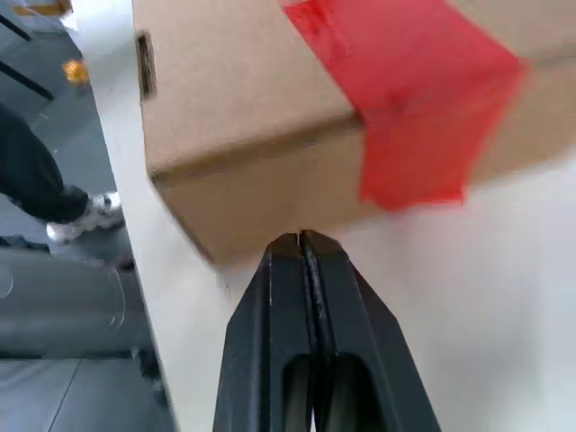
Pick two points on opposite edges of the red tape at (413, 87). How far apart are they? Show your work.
True size ≈ 4.6 cm
Endpoints: (357, 111), (506, 48)
Size in pixels = √((506 − 357)² + (111 − 48)²) = 162 px
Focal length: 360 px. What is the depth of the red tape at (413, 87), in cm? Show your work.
Depth = focal length × true size ÷ size in pixels = 360 × 4.6 ÷ 162 = 10.2 cm
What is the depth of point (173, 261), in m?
0.14
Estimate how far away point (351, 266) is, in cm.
7.4
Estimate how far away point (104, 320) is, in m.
0.38
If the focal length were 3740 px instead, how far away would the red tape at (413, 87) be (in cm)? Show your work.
Depth = focal length × true size ÷ size in pixels = 3740 × 4.6 ÷ 162 = 106.2 cm
